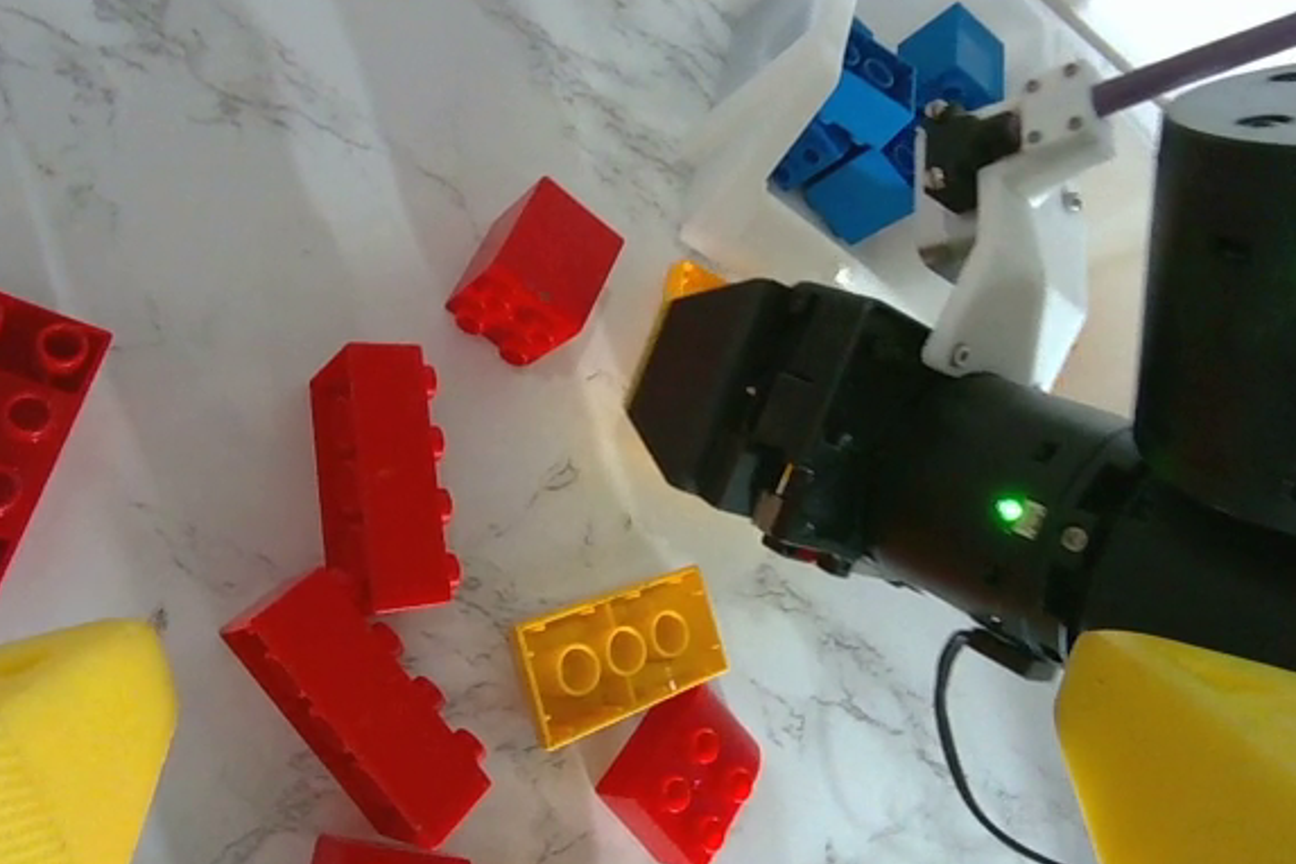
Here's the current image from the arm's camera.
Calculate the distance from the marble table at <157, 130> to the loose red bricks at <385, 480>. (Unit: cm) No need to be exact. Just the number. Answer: 11
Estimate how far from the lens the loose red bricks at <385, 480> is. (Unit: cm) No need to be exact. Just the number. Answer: 21
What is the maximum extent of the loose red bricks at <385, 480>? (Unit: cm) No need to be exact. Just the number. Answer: 6
